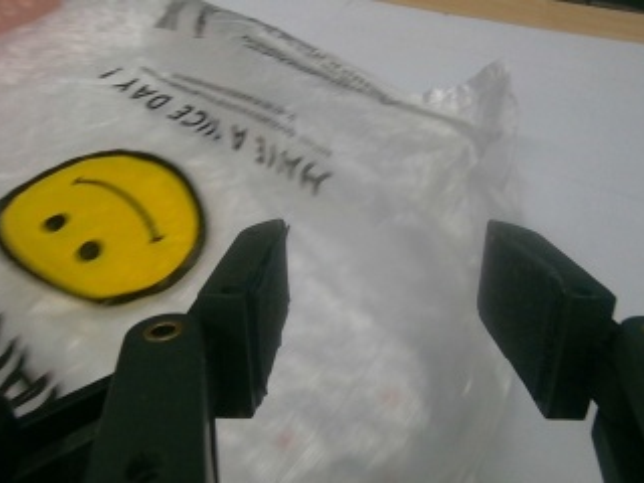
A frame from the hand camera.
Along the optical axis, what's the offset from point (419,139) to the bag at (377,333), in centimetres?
about -6.5 cm
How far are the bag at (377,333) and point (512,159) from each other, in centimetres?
about 12.2 cm
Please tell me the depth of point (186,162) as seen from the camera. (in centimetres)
about 24.6 cm
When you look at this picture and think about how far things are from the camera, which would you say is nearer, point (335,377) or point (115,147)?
point (335,377)
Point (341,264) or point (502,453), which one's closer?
point (502,453)
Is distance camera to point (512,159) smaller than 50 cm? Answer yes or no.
yes
